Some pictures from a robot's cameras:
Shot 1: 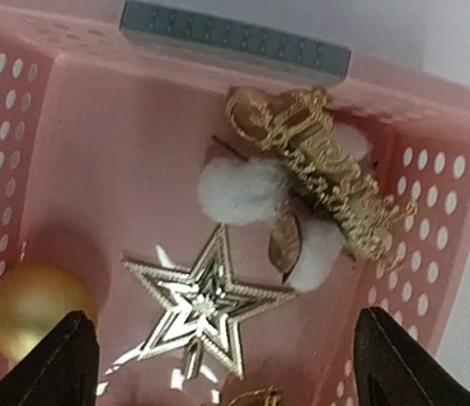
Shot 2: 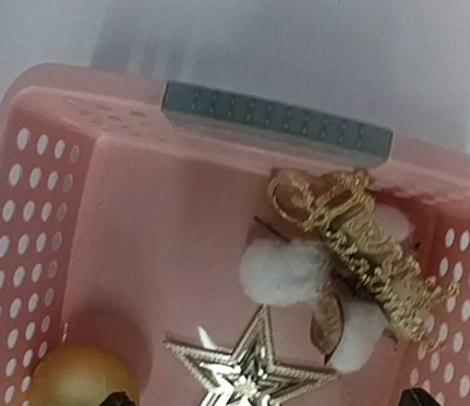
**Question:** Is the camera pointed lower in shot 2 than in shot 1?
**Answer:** no

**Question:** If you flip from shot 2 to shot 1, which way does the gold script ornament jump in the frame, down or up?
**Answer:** up

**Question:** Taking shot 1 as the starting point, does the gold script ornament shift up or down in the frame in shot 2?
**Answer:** down

